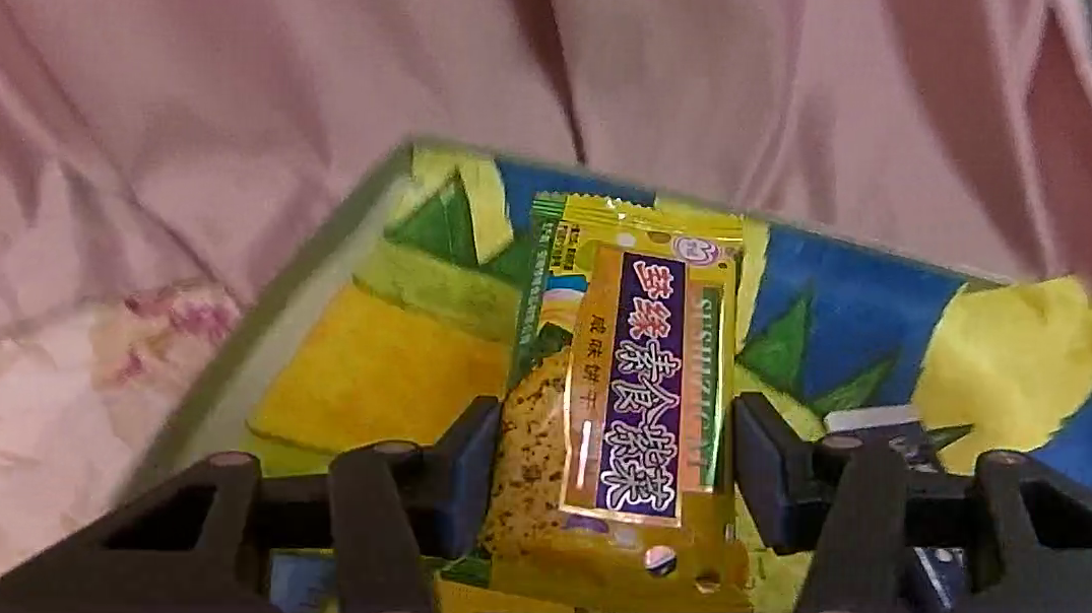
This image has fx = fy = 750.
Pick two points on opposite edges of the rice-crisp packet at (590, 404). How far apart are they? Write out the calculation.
Actual span: about 4.2 cm
Edges: (505, 403), (726, 407)
Span in pixels = sqrt((726 - 505)^2 + (407 - 403)^2) = 221 px
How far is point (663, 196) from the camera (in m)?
0.348
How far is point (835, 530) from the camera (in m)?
0.077
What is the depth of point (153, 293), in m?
0.279
